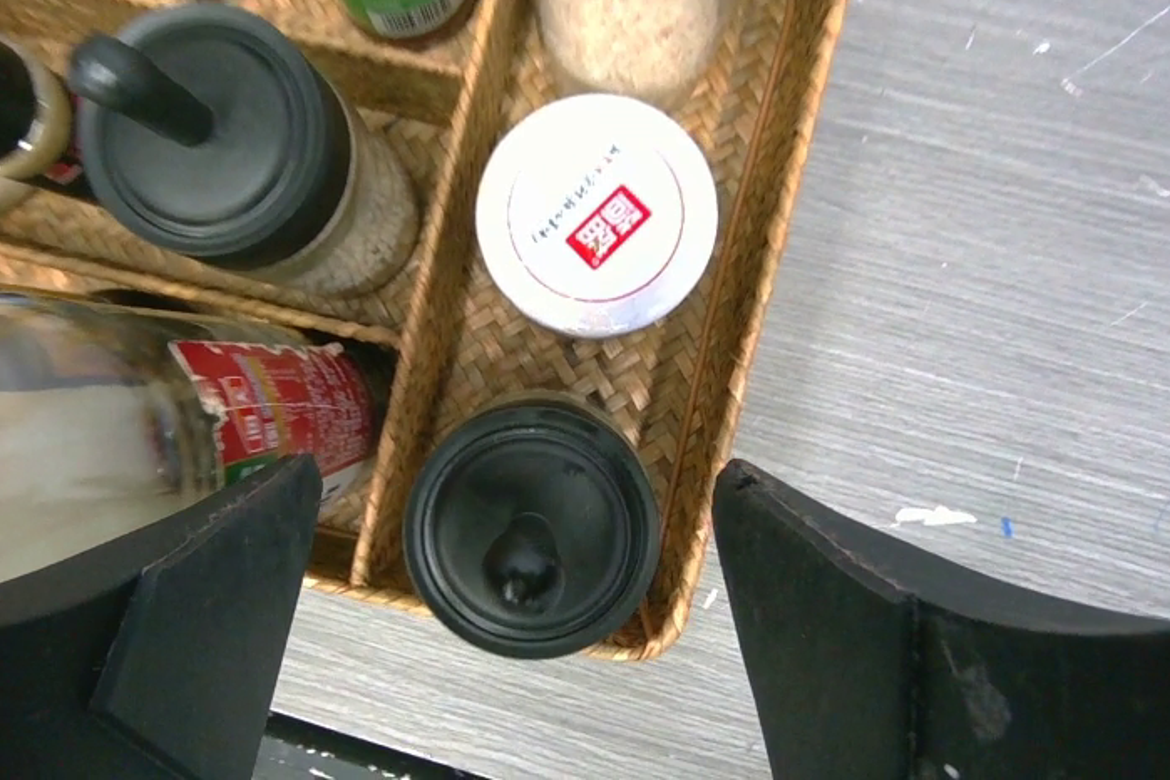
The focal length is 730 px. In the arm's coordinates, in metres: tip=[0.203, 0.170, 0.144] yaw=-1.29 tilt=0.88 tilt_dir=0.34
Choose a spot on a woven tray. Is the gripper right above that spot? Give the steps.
Woven tray: at (663, 377)
Where the gripper would land: (517, 463)
Error right in the picture ≈ 0.048 m
Error up in the picture ≈ 0.022 m
Picture right, in the arm's axes = (cos(yaw), sin(yaw)) = (cos(-1.29), sin(-1.29)) = (0.277, -0.961)
Picture up, in the arm's axes = (-sin(yaw), cos(yaw)) = (0.961, 0.277)
Move = error right × picture right + error up × picture up = 0.048 × (0.277, -0.961) + 0.022 × (0.961, 0.277) = (0.034, -0.040) m
Goal = tip + move = (0.203, 0.170) + (0.034, -0.040) = (0.237, 0.130) m
Distance to move = √(0.034² + (-0.040)²) = 0.052 m
Lined up (within 0.02 m)? 0.052 ≥ 0.02, so no
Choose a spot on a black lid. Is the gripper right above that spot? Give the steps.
Black lid: at (529, 516)
Where the gripper would land: (517, 463)
Error right in the picture ≈ 0.004 m
Error up in the picture ≈ -0.012 m
Picture right, in the arm's axes = (cos(yaw), sin(yaw)) = (cos(-1.29), sin(-1.29)) = (0.277, -0.961)
Picture up, in the arm's axes = (-sin(yaw), cos(yaw)) = (0.961, 0.277)
Move = error right × picture right + error up × picture up = 0.004 × (0.277, -0.961) + (-0.012) × (0.961, 0.277) = (-0.010, -0.007) m
Goal = tip + move = (0.203, 0.170) + (-0.010, -0.007) = (0.193, 0.163) m
Distance to move = √((-0.010)² + (-0.007)²) = 0.012 m
Lined up (within 0.02 m)? 0.012 < 0.02, so yes
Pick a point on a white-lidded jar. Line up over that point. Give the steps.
White-lidded jar: at (598, 203)
Where the gripper would land: (517, 463)
Error right in the picture ≈ 0.020 m
Error up in the picture ≈ 0.064 m
Picture right, in the arm's axes = (cos(yaw), sin(yaw)) = (cos(-1.29), sin(-1.29)) = (0.277, -0.961)
Picture up, in the arm's axes = (-sin(yaw), cos(yaw)) = (0.961, 0.277)
Move = error right × picture right + error up × picture up = 0.020 × (0.277, -0.961) + 0.064 × (0.961, 0.277) = (0.067, -0.001) m
Goal = tip + move = (0.203, 0.170) + (0.067, -0.001) = (0.270, 0.169) m
Distance to move = √(0.067² + (-0.001)²) = 0.067 m
Lined up already (within 0.02 m)? 0.067 ≥ 0.02, so no
